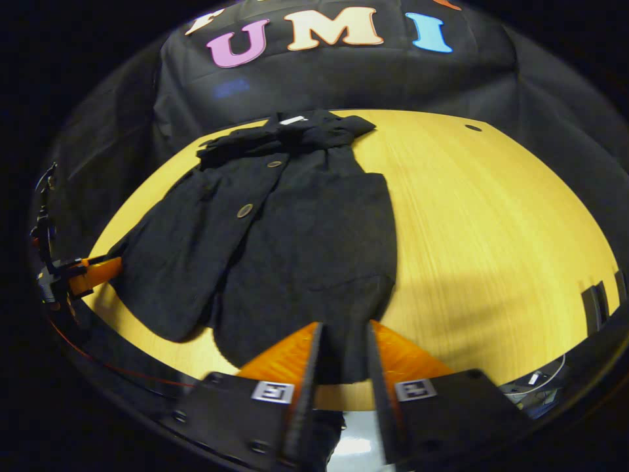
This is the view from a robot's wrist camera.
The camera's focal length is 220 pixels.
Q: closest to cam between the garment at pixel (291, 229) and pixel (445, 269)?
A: pixel (445, 269)
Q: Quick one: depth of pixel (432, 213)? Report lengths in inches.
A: 8.9
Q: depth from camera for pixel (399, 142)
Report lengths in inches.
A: 15.0
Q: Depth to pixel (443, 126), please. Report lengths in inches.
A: 17.9
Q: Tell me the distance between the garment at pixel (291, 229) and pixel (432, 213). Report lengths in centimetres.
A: 16.2
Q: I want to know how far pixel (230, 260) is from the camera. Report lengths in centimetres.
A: 21.3
